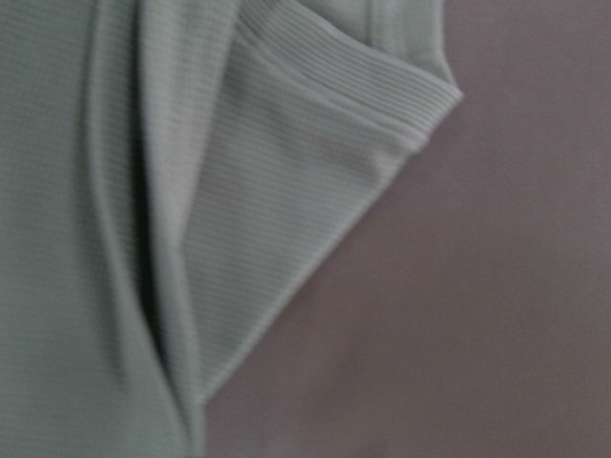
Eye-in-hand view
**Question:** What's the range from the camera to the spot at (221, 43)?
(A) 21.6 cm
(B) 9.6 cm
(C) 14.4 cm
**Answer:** (C) 14.4 cm

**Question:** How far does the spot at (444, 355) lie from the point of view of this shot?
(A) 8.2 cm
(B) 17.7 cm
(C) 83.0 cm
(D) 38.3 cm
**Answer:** (B) 17.7 cm

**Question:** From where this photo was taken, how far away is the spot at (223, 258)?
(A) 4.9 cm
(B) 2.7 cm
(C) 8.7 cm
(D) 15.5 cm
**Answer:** (D) 15.5 cm

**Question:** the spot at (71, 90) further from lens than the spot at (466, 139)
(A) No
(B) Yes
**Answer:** (A) No

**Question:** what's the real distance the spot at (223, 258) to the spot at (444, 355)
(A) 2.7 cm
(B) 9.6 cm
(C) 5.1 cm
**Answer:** (B) 9.6 cm

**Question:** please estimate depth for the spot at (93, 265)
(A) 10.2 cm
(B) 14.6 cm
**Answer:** (B) 14.6 cm

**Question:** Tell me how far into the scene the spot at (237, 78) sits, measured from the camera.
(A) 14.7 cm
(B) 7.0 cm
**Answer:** (A) 14.7 cm

